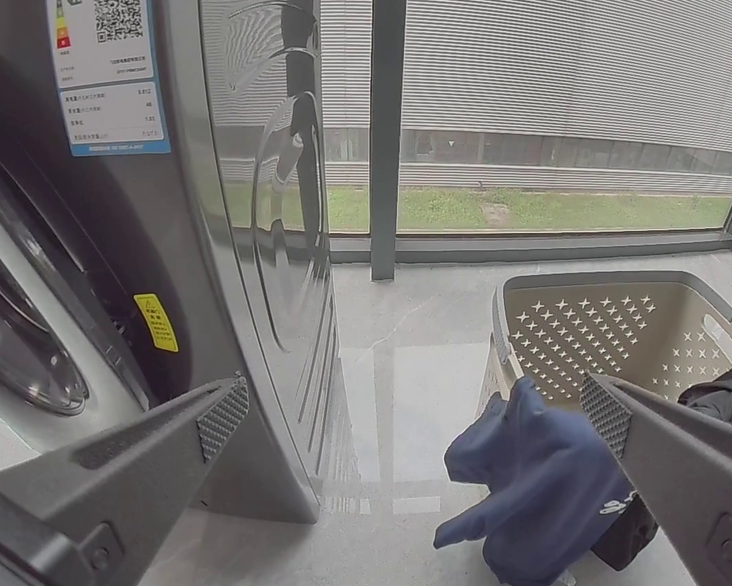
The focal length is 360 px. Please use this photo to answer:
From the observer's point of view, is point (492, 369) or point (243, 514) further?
point (243, 514)

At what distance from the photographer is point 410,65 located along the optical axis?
2.560 feet

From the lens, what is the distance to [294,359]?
406mm

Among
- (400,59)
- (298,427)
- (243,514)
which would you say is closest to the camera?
(298,427)

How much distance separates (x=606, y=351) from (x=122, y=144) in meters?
0.72

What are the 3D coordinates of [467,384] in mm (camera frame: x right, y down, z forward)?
(211, 200, 758)

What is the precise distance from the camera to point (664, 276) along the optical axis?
462 mm

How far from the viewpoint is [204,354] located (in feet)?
0.85

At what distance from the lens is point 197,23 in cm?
13.7

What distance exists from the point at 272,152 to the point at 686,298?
64.3cm

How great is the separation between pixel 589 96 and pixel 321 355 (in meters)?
0.97

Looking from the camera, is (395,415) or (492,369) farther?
(395,415)

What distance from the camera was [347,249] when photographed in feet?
3.50

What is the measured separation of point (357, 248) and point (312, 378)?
0.60 m

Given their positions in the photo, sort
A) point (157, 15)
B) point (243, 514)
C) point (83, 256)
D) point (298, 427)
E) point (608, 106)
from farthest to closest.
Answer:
point (608, 106) > point (243, 514) > point (298, 427) > point (83, 256) > point (157, 15)

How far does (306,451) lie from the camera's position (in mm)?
472

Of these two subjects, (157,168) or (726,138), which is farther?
(726,138)

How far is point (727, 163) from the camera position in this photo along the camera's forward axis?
2.930 feet

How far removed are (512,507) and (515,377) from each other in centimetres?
13.4

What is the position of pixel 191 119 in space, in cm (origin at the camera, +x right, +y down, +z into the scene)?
(-9.0, -8.1, 15.7)

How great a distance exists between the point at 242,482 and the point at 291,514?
13.5 centimetres

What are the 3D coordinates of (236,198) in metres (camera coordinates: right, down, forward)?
(-0.086, -0.058, 0.224)

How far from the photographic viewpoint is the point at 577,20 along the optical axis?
65.7 cm
